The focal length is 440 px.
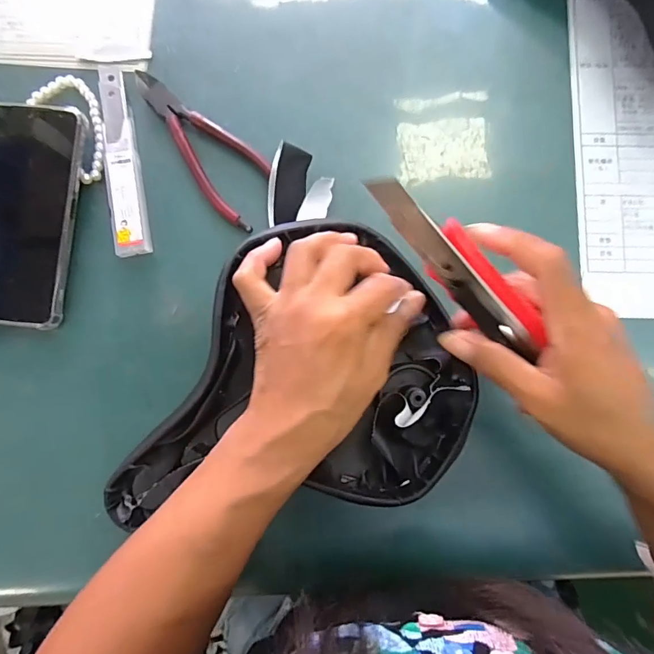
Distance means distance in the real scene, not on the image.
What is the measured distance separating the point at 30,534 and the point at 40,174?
31.8 cm

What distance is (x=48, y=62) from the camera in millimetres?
352

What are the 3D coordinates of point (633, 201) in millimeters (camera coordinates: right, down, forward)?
(239, -99, 349)

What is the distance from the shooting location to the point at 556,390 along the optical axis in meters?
0.215

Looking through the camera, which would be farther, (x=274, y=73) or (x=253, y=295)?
(x=274, y=73)

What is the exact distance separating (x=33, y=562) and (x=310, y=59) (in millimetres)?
473

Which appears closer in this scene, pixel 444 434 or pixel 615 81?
pixel 444 434

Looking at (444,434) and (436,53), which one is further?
(436,53)

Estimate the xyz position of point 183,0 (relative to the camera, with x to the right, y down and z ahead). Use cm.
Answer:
(-12.1, -27.3, 36.3)

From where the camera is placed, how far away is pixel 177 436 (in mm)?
274

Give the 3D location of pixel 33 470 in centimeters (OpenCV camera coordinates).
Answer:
(-24.9, 12.2, 36.5)

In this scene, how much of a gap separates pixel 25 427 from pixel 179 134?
0.890 feet

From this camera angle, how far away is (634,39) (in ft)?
1.195

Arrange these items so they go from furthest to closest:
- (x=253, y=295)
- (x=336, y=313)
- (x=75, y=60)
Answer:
1. (x=75, y=60)
2. (x=253, y=295)
3. (x=336, y=313)

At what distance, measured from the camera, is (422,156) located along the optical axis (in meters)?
0.355

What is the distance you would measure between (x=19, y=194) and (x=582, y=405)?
457 mm

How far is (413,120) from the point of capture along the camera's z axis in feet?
1.174

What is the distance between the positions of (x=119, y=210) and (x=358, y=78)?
0.718 ft

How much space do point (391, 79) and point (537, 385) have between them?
0.275 m

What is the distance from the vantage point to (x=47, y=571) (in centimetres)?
36.1

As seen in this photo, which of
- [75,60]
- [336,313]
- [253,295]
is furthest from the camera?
[75,60]

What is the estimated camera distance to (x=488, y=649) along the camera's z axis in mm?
180

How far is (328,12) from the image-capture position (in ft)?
1.198
